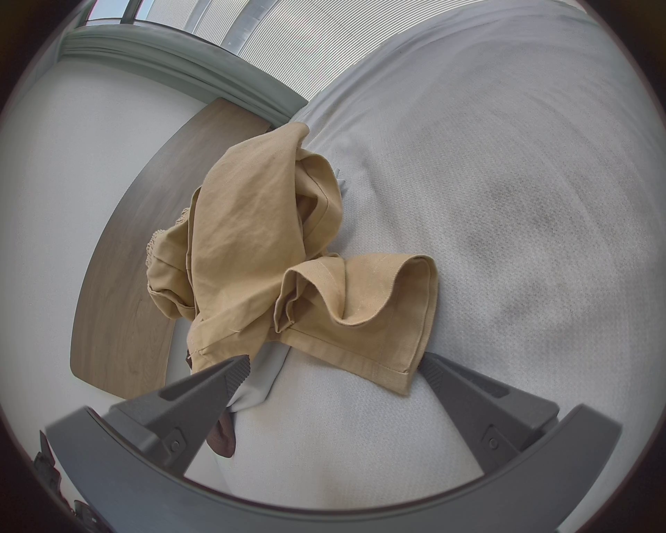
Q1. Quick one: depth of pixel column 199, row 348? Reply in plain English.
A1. Close to 9.7cm.

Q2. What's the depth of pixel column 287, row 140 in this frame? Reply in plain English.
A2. I'd say 9.8cm.

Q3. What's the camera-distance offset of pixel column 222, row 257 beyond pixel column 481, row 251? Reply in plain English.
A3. 3.3cm farther.

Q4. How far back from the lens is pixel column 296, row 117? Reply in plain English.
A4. Estimated at 73.9cm.

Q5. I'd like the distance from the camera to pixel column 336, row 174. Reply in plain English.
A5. 18.2cm.

